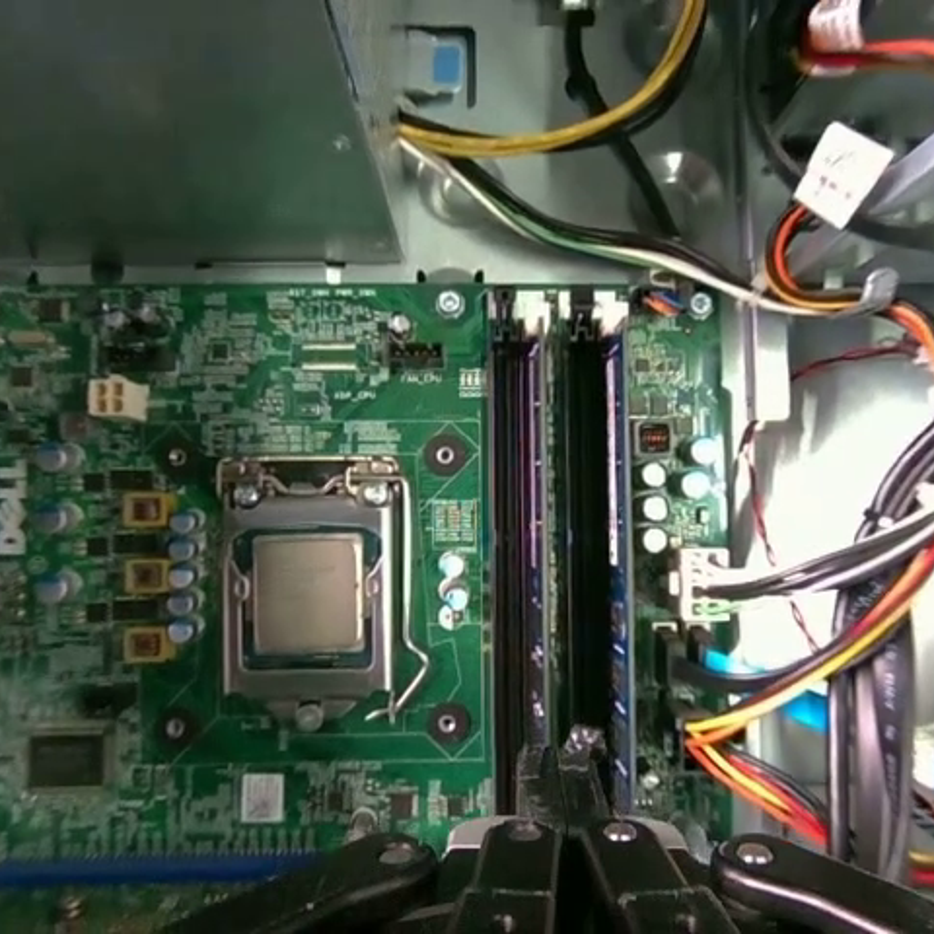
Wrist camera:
If the ram and the processor socket exchange spots in this image, where does the processor socket sit relative to the ram, left or right?
A. left
B. right
B. right

To line the ram up vertically with the processor socket in the picture, must the ram slide to the left?
A. no
B. yes
B. yes

